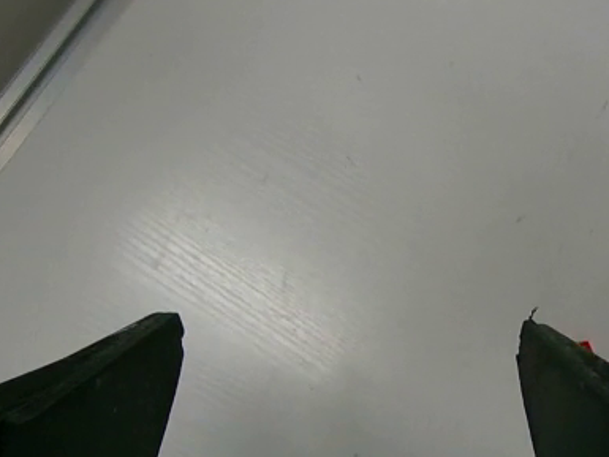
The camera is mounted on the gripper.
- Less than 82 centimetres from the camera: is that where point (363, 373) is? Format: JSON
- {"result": true}
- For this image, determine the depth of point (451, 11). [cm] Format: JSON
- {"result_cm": 42.6}
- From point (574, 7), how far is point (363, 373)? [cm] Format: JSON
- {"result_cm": 29.8}
